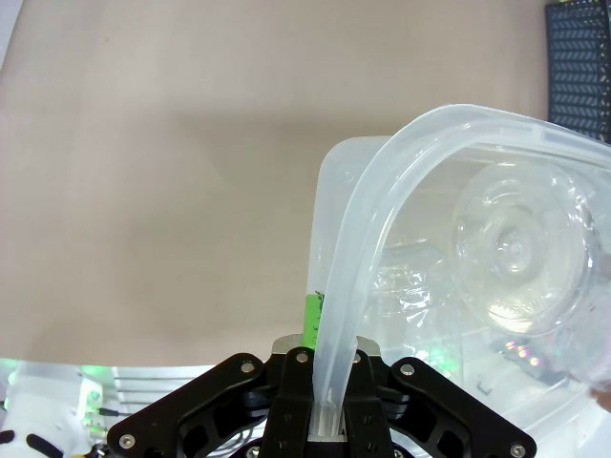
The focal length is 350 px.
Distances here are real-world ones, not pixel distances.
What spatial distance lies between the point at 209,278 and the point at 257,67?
0.692ft

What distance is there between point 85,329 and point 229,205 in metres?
0.21

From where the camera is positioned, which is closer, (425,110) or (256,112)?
(256,112)

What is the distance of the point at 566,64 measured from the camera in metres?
0.37

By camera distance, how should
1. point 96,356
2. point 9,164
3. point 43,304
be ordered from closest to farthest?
point 9,164 → point 43,304 → point 96,356

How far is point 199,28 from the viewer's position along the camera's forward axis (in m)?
0.26

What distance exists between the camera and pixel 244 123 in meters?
0.30

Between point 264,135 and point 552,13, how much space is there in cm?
50.3

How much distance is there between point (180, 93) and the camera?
0.28 metres

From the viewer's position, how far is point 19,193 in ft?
0.81

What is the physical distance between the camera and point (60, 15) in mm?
209

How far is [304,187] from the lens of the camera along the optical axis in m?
0.34

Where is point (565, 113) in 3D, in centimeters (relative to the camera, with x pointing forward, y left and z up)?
(39.9, -39.9, 18.5)

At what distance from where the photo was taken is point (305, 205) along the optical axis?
0.35 meters

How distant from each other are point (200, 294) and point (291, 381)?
269 mm

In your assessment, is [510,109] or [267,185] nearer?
[267,185]

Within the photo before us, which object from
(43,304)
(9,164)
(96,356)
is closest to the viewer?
(9,164)

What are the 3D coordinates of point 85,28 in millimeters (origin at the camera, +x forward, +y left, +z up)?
(223, 195, 183)

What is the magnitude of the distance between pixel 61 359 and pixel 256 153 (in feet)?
1.05

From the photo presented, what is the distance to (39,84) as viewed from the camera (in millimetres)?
224

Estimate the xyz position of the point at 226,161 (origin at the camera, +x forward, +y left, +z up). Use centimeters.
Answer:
(31.0, 7.3, 6.7)

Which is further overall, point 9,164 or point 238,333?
point 238,333

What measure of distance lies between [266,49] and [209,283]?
23.7 cm
